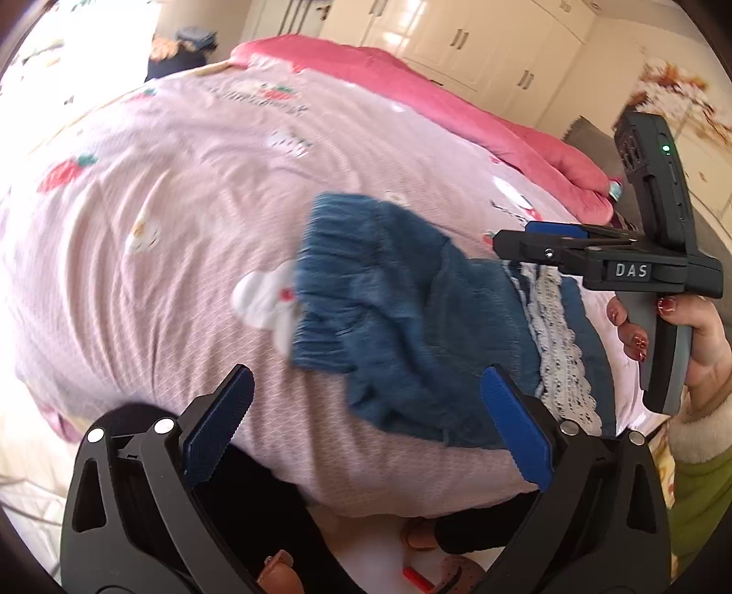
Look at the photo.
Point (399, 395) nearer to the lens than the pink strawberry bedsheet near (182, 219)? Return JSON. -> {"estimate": true}
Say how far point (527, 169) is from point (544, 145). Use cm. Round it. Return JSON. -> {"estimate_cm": 43}
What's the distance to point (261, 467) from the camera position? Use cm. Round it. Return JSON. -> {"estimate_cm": 13}
